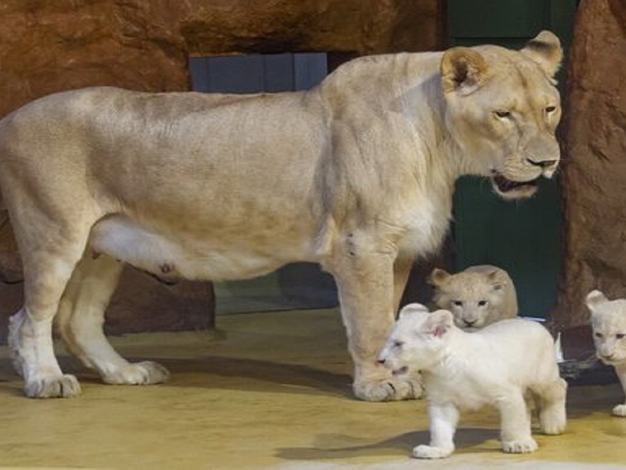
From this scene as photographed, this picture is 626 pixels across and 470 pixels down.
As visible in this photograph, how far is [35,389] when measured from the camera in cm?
1800

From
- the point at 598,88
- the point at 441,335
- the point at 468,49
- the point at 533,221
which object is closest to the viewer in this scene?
the point at 441,335

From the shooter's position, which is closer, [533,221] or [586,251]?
[586,251]

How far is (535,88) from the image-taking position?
1705 cm

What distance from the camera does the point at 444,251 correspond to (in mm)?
24290

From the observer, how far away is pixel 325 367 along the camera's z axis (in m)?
19.9

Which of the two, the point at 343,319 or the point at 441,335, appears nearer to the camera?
the point at 441,335

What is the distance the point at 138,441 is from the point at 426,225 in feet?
8.26

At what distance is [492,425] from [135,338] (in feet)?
22.4

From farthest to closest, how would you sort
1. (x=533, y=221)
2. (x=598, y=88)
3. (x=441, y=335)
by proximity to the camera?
(x=533, y=221)
(x=598, y=88)
(x=441, y=335)

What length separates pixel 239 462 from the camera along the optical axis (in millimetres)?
14417

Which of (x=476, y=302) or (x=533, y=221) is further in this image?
(x=533, y=221)

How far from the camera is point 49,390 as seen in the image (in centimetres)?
1795

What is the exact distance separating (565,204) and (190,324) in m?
3.15

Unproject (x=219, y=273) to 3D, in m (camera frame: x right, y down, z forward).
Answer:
(-0.47, 0.19, 18.46)

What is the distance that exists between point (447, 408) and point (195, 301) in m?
8.71

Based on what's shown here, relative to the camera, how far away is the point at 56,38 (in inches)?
856

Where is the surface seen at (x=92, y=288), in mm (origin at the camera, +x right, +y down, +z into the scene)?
(-1141, 277, 19214)

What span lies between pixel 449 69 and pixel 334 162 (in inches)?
36.9

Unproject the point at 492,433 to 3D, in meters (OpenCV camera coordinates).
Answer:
(0.75, 0.82, 15.41)

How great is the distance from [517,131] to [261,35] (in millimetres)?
5746

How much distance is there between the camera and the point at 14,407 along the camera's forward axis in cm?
1753

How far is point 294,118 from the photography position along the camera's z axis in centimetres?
1805
